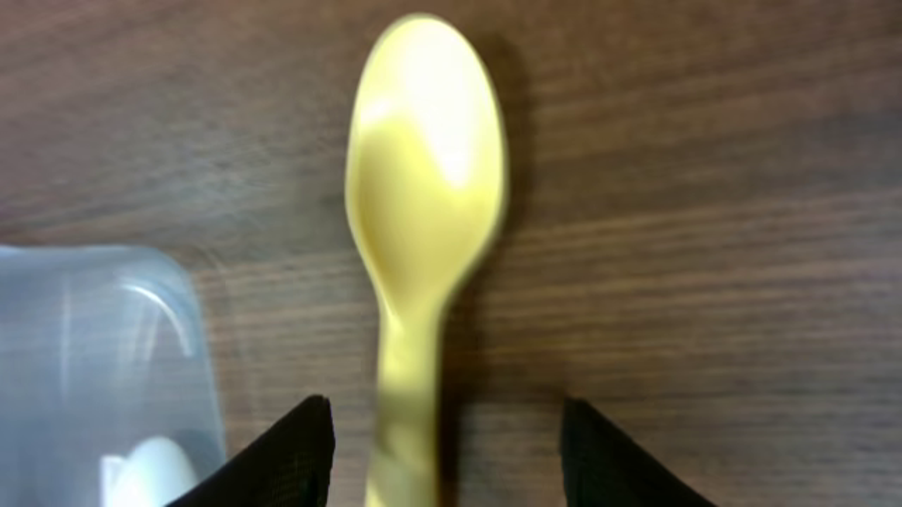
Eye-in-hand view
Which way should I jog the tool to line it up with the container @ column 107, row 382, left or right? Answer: left
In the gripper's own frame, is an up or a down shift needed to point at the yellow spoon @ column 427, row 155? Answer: Shift up.
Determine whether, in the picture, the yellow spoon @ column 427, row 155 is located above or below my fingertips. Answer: In the picture, the yellow spoon @ column 427, row 155 is above the fingertips.
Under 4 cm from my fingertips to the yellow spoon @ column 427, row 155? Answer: No
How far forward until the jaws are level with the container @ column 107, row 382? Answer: Estimated 0.028 m.
